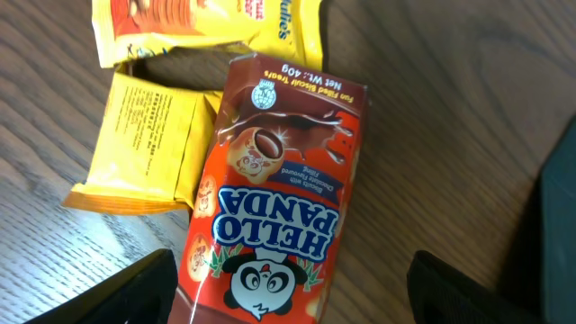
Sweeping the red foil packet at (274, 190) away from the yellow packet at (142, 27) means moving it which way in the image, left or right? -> right
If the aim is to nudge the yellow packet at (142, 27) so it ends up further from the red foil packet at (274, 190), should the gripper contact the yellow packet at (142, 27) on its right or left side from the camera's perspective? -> right
